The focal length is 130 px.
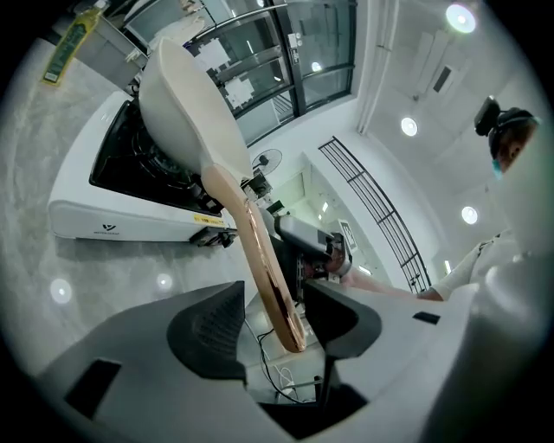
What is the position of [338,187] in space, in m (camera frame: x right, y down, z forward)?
(1.881, -1.005, 3.692)

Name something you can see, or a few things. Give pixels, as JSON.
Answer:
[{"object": "handle", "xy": [260, 252]}]

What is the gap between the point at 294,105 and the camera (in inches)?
104.53

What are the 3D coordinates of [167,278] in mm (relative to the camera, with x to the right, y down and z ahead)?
(-168, 90, 158)

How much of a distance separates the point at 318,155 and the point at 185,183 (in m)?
4.64

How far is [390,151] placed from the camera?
3.33 meters

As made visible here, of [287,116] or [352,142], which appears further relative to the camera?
[352,142]

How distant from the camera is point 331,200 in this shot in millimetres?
4291

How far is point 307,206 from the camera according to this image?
693.5cm

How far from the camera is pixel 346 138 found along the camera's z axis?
3.92 meters

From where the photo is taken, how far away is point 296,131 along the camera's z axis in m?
3.09

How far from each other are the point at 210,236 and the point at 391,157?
569.2cm

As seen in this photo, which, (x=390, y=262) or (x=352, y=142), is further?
(x=352, y=142)

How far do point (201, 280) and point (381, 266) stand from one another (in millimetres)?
4535

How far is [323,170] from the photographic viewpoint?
152.91 inches

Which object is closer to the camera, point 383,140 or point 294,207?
point 383,140

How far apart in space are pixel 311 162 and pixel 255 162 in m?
2.22

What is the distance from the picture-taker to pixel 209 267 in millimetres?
256
